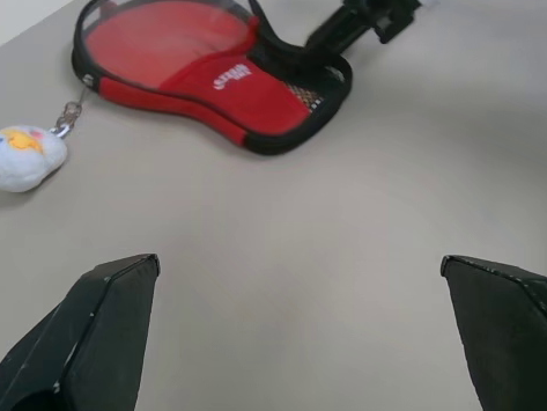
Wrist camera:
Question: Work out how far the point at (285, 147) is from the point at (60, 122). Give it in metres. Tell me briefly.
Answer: Measured point to point, the point at (285, 147) and the point at (60, 122) are 0.190 metres apart.

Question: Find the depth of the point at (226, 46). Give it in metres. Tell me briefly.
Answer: Seen from the camera, the point at (226, 46) lies at a depth of 0.408 metres.

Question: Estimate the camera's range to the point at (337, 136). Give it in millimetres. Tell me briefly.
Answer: Relative to the camera, the point at (337, 136) sits at a depth of 351 millimetres.

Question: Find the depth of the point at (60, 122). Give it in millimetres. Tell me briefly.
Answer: The z-distance from the camera to the point at (60, 122) is 375 millimetres.

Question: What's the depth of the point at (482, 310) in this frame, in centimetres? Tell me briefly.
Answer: The depth of the point at (482, 310) is 8.6 centimetres.

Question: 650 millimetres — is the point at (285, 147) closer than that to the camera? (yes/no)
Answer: yes

